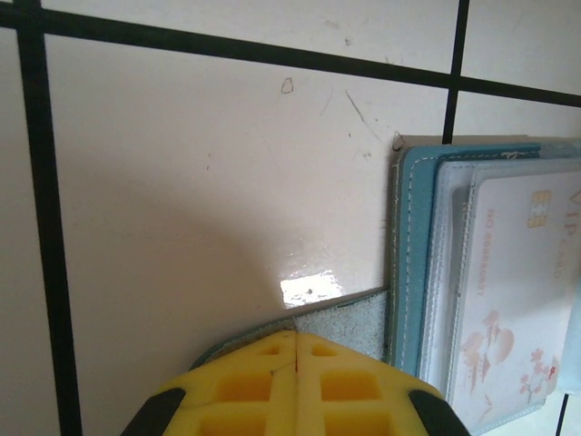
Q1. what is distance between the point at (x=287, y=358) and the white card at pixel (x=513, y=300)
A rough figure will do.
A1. approx. 8 cm

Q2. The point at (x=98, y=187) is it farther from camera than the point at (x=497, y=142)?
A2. no

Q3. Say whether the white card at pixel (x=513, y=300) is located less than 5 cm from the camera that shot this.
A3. no

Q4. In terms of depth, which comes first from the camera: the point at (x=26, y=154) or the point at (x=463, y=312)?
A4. the point at (x=26, y=154)

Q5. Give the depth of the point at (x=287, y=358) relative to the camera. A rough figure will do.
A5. approx. 8 cm

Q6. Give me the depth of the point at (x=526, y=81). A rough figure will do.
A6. approx. 11 cm

